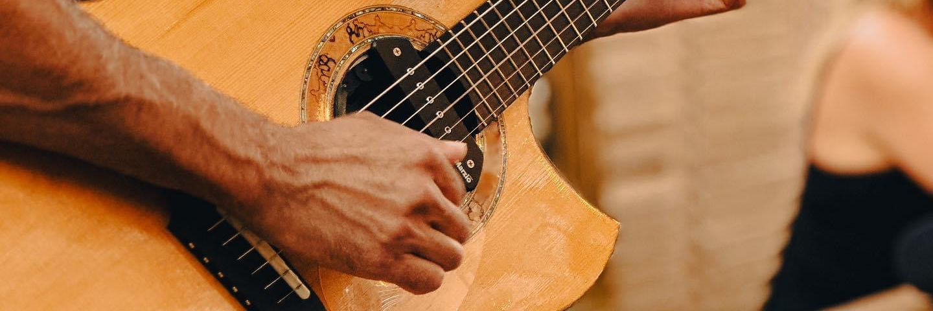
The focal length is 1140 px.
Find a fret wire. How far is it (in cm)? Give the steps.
Location: (466, 75)
Endpoints: (453, 32), (491, 112)
Size in the image = √((491 − 453)² + (112 − 32)²) = 89 px
True size ≈ 5.4 cm
Distance from the camera = focal length × true size ÷ size in the image = 1140 × 5.4 ÷ 89 = 69.2 cm
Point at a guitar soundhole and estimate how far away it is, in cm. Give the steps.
Location: (371, 76)
Endpoints: (330, 29), (504, 173)
Size in the image = √((504 − 330)² + (173 − 29)²) = 226 px
True size ≈ 13.3 cm
Distance from the camera = focal length × true size ÷ size in the image = 1140 × 13.3 ÷ 226 = 67.1 cm
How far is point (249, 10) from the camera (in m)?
0.642
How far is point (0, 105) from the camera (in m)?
0.553
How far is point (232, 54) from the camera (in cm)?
63.3
